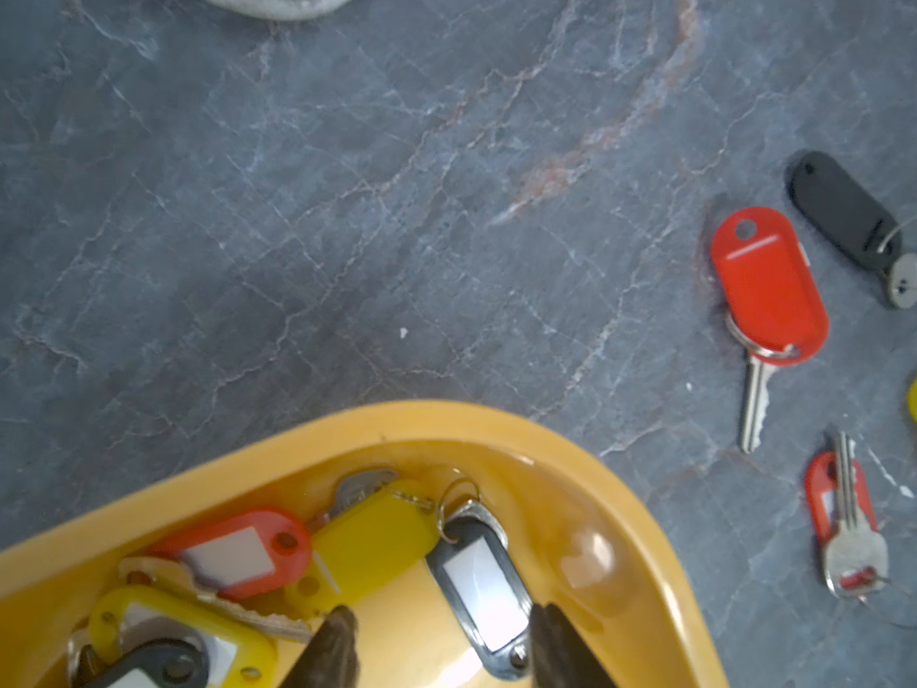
Prompt: Seen from in front of a backlit sign showing this photo, does the red-framed tag at (x=759, y=264) appear to the right or left of the yellow-tagged key at (x=384, y=533)?
Response: right

Prompt: If a level laser beam moves downward across the image from its top, which of the red-framed tag at (x=759, y=264) or the yellow-tagged key at (x=384, y=533) does it cross first?
Response: the red-framed tag

Prompt: Which way would a fan aimed from the red-framed tag at (x=759, y=264) at the yellow-tagged key at (x=384, y=533) push the air, right or left as seen by the camera?
Response: left

